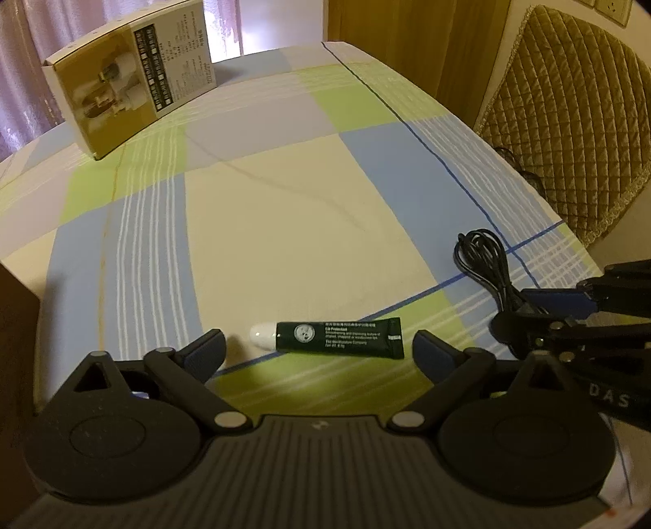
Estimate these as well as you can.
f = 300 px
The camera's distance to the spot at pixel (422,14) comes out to 0.433 m.
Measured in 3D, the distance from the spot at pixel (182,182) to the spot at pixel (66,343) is 0.163 m.
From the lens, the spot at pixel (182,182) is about 0.234 m away.
